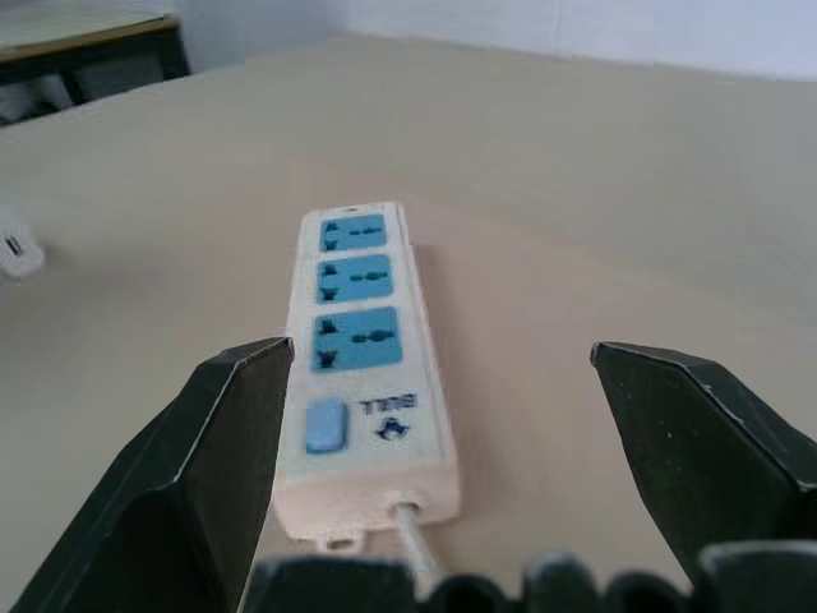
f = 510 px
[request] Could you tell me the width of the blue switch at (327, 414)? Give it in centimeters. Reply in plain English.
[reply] Just about 1.2 cm.
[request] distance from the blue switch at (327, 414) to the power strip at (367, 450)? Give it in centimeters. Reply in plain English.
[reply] I get 1.8 cm.
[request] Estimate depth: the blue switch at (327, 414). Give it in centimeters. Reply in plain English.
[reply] That's 15.9 cm.
